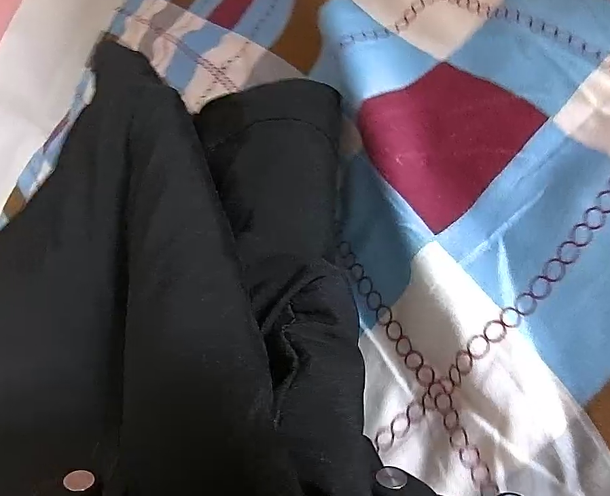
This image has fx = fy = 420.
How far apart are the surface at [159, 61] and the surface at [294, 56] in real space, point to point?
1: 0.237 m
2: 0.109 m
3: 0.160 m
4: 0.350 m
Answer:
1
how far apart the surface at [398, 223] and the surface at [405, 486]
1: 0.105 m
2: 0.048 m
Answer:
1
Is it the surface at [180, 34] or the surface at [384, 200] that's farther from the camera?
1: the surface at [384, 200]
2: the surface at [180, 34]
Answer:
2
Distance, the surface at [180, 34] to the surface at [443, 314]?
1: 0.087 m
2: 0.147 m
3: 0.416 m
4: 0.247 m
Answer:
3
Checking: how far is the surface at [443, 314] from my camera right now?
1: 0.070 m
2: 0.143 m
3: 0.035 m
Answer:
2
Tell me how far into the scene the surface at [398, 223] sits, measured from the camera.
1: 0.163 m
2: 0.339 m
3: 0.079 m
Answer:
1
